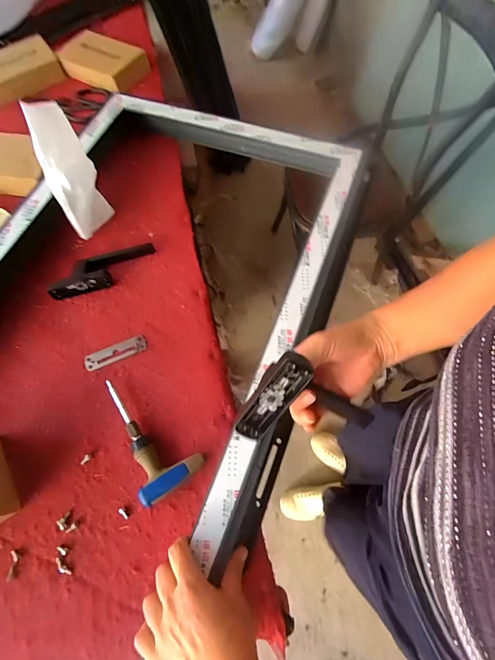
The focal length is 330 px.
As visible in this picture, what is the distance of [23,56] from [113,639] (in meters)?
1.17

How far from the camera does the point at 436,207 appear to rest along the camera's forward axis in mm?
1370

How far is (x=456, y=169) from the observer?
1.23 meters

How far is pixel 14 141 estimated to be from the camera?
66.1cm

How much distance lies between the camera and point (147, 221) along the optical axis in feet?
2.05

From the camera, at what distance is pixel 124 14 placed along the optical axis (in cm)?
92.3

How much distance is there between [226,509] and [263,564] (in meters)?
0.11

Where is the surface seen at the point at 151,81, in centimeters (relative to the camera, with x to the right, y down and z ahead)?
(-24.2, -62.8, 83.0)

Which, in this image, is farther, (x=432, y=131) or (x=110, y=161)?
(x=432, y=131)

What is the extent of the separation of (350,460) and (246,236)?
66.32 inches

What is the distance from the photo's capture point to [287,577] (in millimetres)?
1042

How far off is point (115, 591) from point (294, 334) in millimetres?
390

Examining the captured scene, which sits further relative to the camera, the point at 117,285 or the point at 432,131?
the point at 432,131

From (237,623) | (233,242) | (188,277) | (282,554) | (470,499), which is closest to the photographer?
(470,499)

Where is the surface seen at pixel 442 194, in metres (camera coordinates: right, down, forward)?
(0.790, -0.547, 1.329)

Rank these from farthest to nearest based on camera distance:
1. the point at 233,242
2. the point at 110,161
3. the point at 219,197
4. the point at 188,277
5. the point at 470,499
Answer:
1. the point at 233,242
2. the point at 219,197
3. the point at 110,161
4. the point at 188,277
5. the point at 470,499

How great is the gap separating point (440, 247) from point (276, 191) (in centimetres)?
103.9

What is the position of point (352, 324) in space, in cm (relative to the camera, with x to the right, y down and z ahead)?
(11.4, -0.6, 35.6)

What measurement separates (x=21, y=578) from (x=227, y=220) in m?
1.97

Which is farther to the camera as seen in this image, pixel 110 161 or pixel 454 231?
pixel 454 231

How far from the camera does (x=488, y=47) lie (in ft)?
3.10

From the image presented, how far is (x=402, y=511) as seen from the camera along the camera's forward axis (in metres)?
0.32

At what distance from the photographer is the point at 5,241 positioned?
54.7cm
